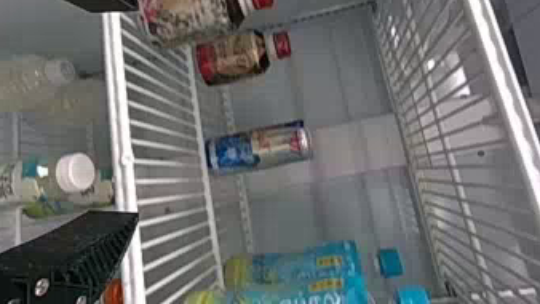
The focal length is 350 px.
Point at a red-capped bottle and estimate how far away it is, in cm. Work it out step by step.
Pixel: (234, 58)
Edge pixels: (199, 67), (289, 44)
Apparent span = sqrt((289 - 199)^2 + (67 - 44)^2) = 93 px
Physical span ≈ 12.5 cm
Distance = focal length * physical span / apparent span = 350 * 12.5 / 93 = 47.0 cm
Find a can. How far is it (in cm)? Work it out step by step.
Pixel: (273, 146)
Edge pixels: (208, 160), (308, 138)
Apparent span = sqrt((308 - 208)^2 + (160 - 138)^2) = 102 px
Physical span ≈ 12.7 cm
Distance = focal length * physical span / apparent span = 350 * 12.7 / 102 = 43.6 cm
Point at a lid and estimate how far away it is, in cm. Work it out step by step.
Pixel: (75, 172)
Edge pixels: (71, 154), (79, 191)
Apparent span = sqrt((79 - 71)^2 + (191 - 154)^2) = 38 px
Physical span ≈ 4.0 cm
Distance = focal length * physical span / apparent span = 350 * 4.0 / 38 = 36.8 cm
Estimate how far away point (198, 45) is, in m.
0.477
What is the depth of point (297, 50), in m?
0.626
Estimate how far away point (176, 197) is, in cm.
34.0
